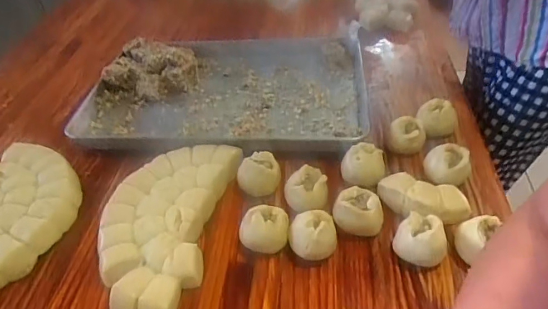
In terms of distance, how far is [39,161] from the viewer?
83.6 cm

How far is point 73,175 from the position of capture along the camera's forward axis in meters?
0.836

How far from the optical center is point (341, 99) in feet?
3.297

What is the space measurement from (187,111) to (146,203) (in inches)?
12.09

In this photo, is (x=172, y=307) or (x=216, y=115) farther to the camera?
(x=216, y=115)

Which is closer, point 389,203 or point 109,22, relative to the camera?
point 389,203

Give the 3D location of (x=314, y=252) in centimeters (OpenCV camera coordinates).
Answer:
(6.1, 14.7, 66.5)

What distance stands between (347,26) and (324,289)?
892 mm

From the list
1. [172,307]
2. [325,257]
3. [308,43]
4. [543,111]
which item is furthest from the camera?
[308,43]

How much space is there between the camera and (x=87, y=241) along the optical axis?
2.447 feet

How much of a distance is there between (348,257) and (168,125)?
49.6cm

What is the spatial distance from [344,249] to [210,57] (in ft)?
2.193

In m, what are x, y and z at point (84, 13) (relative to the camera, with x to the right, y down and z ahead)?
(-0.679, -0.505, 1.592)

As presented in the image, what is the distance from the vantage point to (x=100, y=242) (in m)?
0.694

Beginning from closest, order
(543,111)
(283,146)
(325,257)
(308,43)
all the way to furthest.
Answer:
(325,257)
(283,146)
(543,111)
(308,43)

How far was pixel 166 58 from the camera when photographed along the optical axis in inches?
42.04

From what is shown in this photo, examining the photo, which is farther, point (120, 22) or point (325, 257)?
point (120, 22)

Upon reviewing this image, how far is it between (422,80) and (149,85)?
66.0 cm

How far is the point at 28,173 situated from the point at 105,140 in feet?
0.487

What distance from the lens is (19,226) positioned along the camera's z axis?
2.358 feet

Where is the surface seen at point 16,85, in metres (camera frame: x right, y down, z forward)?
(-0.689, -0.186, 1.187)

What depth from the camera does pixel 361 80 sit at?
1.063m

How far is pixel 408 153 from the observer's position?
0.846 meters
